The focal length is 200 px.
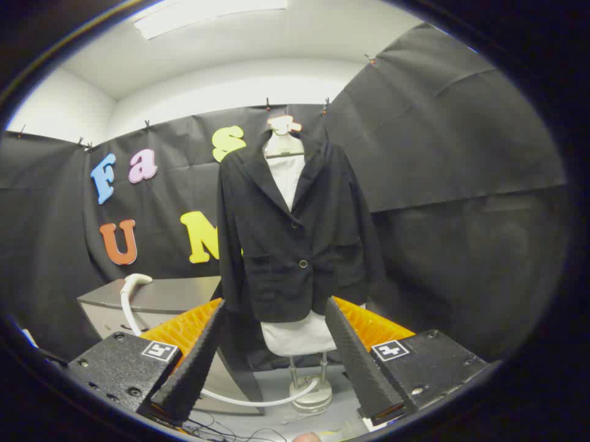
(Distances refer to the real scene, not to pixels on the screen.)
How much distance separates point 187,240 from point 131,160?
66.4 centimetres

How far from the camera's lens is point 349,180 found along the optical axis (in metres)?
0.56

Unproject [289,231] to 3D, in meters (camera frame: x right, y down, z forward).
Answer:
(-0.015, 0.031, 0.504)

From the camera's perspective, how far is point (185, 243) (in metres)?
0.88

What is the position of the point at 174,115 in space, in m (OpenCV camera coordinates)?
(-0.701, -0.737, 0.844)

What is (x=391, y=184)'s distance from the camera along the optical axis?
26.68 inches

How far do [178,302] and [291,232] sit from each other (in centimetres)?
38.3

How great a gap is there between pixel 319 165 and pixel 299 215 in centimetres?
17.3

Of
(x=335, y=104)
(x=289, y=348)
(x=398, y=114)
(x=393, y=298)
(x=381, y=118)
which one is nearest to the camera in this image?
(x=289, y=348)

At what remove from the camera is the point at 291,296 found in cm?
47.8

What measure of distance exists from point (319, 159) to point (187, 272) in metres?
0.88

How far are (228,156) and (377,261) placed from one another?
0.57m

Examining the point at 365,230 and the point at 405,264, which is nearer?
the point at 365,230

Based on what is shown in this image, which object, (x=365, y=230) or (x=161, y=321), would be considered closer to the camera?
(x=161, y=321)

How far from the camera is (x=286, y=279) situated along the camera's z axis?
1.595 feet

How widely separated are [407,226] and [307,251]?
413mm

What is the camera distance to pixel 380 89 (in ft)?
1.83

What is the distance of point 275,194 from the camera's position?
504 mm

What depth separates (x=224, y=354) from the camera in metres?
0.43

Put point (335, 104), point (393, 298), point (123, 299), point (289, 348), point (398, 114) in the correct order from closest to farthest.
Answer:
1. point (123, 299)
2. point (289, 348)
3. point (398, 114)
4. point (393, 298)
5. point (335, 104)

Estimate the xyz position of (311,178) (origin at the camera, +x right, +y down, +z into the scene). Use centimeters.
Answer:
(4.7, -13.2, 53.0)

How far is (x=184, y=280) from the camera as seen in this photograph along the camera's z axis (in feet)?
2.00
